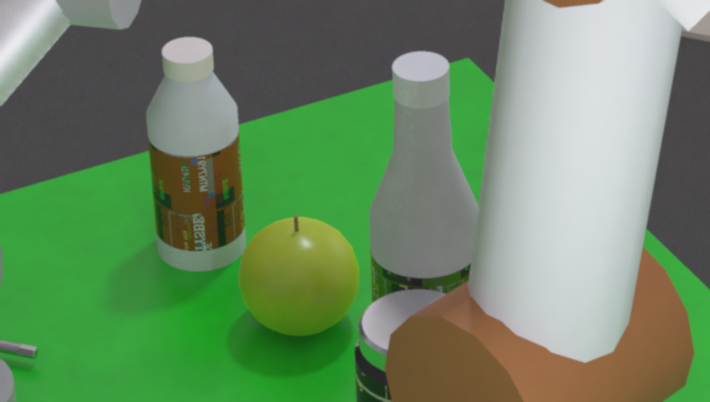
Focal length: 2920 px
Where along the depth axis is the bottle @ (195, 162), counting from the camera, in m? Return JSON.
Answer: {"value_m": 1.74}
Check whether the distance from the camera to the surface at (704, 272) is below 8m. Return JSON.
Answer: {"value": true}
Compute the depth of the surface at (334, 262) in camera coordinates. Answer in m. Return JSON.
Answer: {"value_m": 1.70}
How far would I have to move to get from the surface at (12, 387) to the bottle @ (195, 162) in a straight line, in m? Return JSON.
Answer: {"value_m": 0.19}
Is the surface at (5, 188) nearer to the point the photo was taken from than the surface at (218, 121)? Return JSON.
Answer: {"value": false}
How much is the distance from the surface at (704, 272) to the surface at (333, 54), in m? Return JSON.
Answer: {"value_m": 0.63}
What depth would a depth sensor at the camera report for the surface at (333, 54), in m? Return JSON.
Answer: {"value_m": 3.61}
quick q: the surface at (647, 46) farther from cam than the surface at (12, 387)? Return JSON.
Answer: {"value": false}
